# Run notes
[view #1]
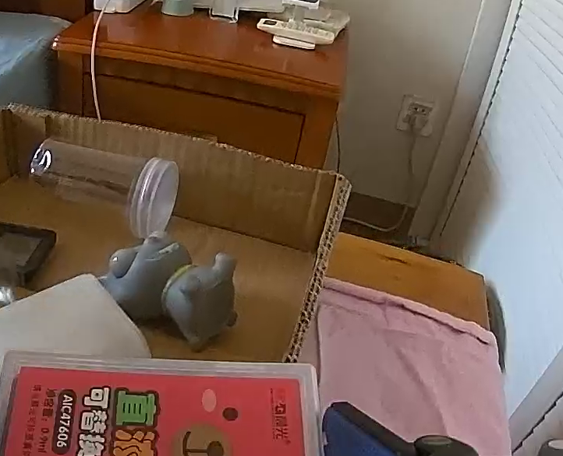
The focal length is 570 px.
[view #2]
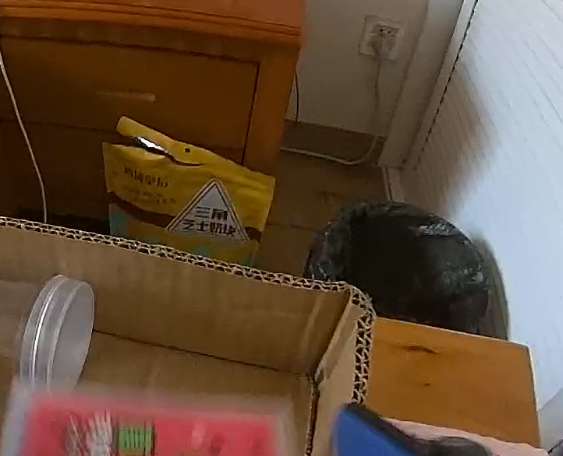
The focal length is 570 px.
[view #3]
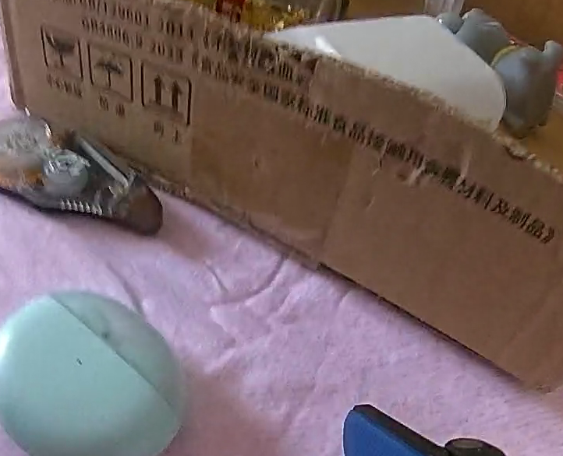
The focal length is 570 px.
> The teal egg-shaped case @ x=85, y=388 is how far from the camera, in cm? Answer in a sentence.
The camera is 14 centimeters from the teal egg-shaped case @ x=85, y=388.
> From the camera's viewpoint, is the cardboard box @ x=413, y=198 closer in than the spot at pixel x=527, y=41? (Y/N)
Y
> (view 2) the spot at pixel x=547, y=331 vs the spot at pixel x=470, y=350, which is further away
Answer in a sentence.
That would be the spot at pixel x=547, y=331.
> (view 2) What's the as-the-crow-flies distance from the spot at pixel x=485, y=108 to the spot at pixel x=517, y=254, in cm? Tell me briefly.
About 29 centimeters, straight-line.
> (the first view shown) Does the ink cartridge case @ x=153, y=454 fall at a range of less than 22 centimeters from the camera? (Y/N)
Y
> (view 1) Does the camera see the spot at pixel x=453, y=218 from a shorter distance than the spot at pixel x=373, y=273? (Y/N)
N
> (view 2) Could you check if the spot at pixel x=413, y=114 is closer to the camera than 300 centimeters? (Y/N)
Y
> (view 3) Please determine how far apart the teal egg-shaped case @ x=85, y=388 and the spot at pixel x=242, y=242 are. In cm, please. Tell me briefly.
Roughly 9 centimeters.
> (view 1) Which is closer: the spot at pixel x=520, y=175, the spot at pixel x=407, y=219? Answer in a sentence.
The spot at pixel x=520, y=175 is in front.
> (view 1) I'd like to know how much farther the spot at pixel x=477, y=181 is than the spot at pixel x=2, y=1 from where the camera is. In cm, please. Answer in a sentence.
My estimate is 18 centimeters.
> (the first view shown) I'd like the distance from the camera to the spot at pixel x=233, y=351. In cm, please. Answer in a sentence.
I'd estimate 30 centimeters.
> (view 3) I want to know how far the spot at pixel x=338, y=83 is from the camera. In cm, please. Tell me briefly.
About 16 centimeters.
